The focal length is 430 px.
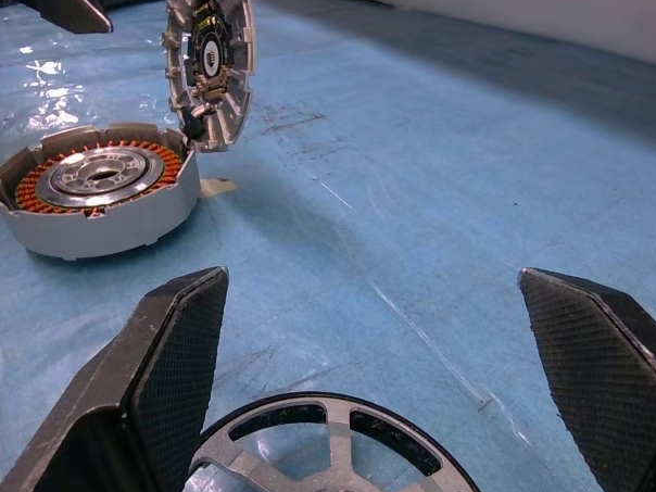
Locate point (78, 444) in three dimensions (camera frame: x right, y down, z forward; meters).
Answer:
(-0.032, 0.026, 0.055)

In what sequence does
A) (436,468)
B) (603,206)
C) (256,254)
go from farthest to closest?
(603,206), (256,254), (436,468)

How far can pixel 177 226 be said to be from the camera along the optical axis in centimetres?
22.8

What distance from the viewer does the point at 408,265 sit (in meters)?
0.206

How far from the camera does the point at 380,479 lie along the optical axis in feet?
0.436

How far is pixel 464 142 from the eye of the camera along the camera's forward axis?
0.315 m

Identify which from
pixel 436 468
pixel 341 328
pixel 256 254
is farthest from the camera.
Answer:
pixel 256 254

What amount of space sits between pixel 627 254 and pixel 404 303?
124 millimetres

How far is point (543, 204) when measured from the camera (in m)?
0.251

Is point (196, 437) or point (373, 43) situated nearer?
point (196, 437)

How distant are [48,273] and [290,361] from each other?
0.128 meters

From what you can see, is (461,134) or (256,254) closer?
(256,254)

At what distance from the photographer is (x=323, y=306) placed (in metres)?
0.186

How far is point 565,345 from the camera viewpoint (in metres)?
0.085

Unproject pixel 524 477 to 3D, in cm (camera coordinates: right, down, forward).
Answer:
(6.1, 7.2, 13.4)

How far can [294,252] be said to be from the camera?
21.2 cm

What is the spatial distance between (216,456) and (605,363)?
0.335ft

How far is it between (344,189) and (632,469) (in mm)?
204

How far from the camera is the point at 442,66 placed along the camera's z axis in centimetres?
45.5

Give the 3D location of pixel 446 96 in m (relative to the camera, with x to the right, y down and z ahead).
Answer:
(0.109, -0.137, 0.390)

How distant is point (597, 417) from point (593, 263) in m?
0.163

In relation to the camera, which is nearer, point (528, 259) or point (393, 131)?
point (528, 259)

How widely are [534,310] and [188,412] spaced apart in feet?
0.252
